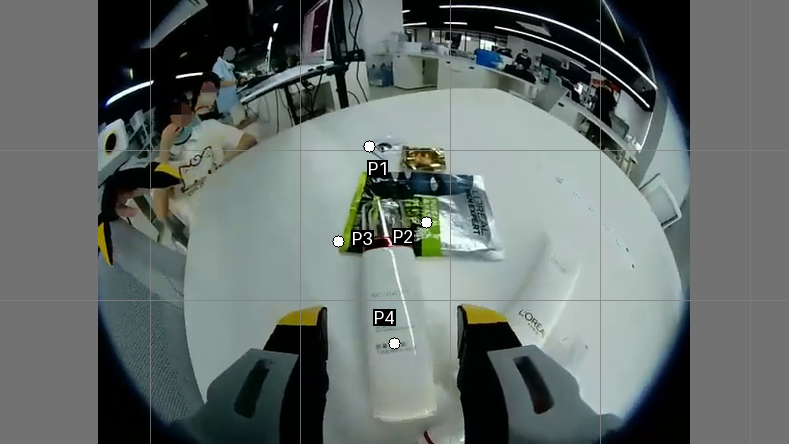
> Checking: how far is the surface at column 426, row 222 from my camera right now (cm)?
19.6
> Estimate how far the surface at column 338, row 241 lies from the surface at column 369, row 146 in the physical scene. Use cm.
18.1
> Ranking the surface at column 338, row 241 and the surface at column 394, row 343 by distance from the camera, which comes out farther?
surface at column 338, row 241
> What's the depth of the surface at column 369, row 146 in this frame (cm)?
30.0
